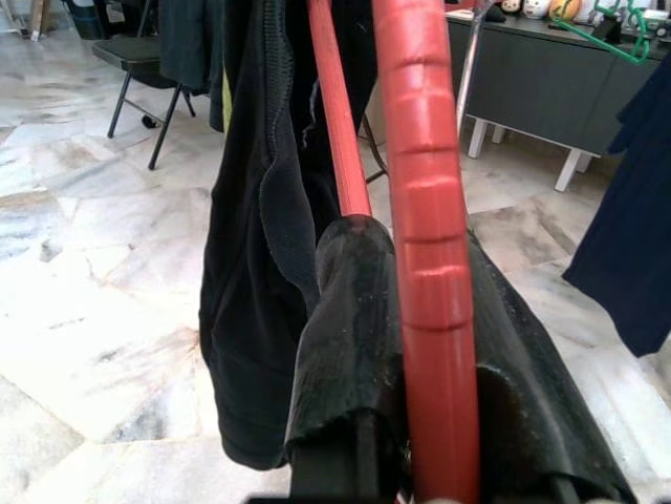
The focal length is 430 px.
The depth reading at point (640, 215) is 91.9 cm.
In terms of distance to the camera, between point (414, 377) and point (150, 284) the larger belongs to point (150, 284).
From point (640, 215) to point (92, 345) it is 128.2 cm.
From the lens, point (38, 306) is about 107.5 cm away.
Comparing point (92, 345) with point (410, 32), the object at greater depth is point (92, 345).
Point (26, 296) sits 109.8 cm from the camera.
